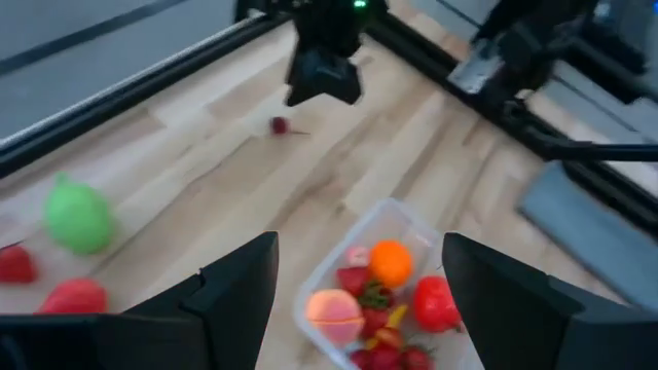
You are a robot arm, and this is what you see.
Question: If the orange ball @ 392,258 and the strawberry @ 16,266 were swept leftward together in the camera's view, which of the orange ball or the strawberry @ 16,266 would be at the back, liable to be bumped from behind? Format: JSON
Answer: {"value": "the orange ball"}

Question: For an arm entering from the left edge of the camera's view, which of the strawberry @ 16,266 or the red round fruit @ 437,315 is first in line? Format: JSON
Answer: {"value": "the strawberry"}

